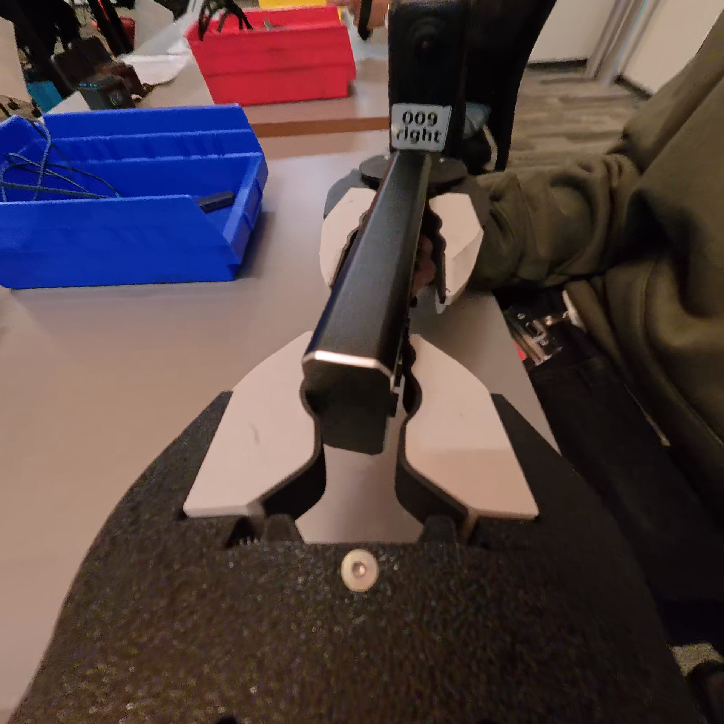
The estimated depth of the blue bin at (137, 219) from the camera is 27 centimetres.
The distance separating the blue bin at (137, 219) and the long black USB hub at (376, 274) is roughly 28 centimetres.
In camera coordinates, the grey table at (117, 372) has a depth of 28 centimetres.
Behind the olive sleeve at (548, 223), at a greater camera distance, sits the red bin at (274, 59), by 26 centimetres.
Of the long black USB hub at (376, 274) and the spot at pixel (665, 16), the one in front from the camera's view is the long black USB hub at (376, 274).
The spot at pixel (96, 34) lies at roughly 296 centimetres from the camera.
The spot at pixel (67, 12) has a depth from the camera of 229 centimetres.
